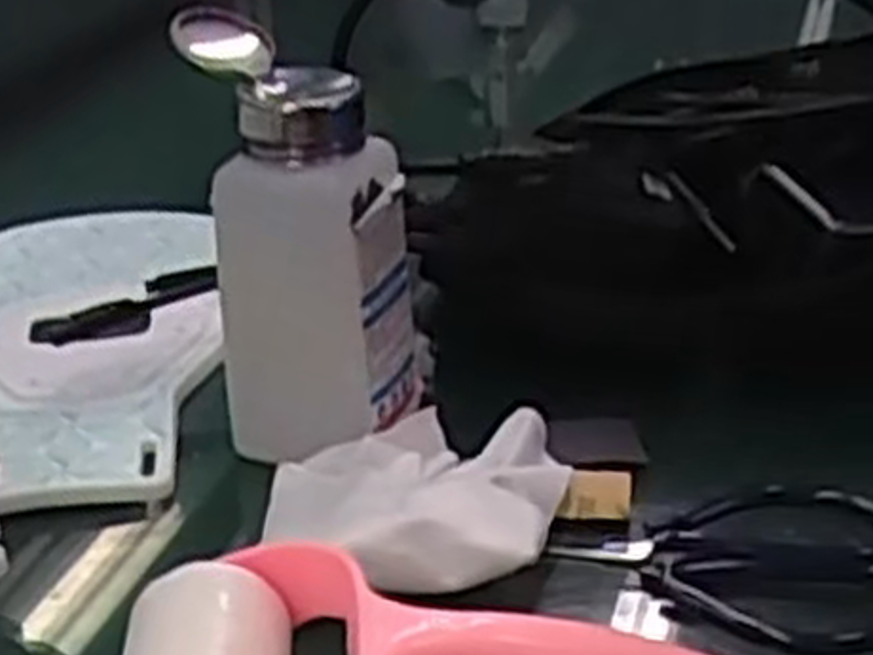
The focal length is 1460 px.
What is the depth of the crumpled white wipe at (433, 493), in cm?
47.3
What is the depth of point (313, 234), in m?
0.461
